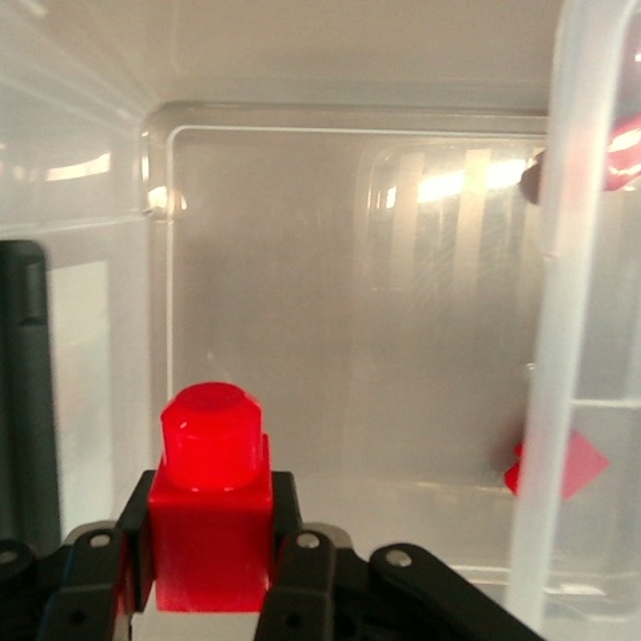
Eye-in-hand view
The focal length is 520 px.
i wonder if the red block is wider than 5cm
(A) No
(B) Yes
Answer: A
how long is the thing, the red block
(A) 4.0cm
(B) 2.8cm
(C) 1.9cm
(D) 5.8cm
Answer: D
